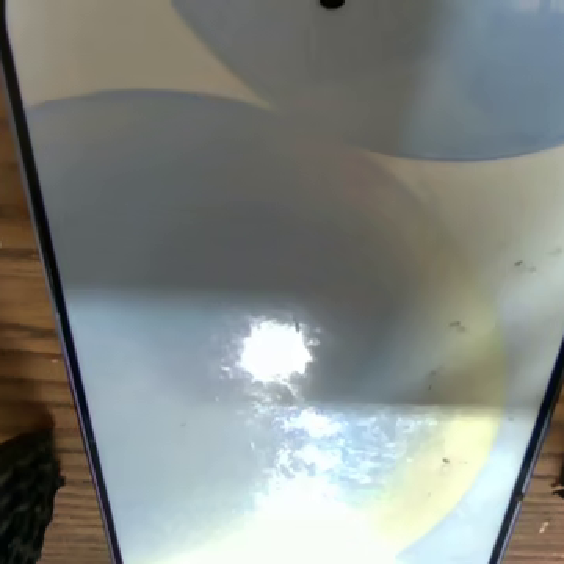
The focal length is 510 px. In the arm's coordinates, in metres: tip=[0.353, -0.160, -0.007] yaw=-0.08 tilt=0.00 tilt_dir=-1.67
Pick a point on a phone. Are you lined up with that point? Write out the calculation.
Phone: at (329, 169)
Going straight down, the gripper lands at: (292, 463)
Error right in the image ≈ 0.006 m
Error up in the image ≈ 0.056 m
Image right, in the arm's axes = (cos(yaw), sin(yaw)) = (cos(-0.08), sin(-0.08)) = (0.997, -0.080)
Image up, in the arm's axes = (-sin(yaw), cos(yaw)) = (0.080, 0.997)
Move = error right × image right + error up × image up = 0.006 × (0.997, -0.080) + 0.056 × (0.080, 0.997) = (0.010, 0.055) m
New position = tip + move = (0.353, -0.160) + (0.010, 0.055) = (0.363, -0.105) m
Distance to move = √(0.010² + 0.055²) = 0.056 m
Lined up (within 0.02 m)? 0.056 ≥ 0.02, so no
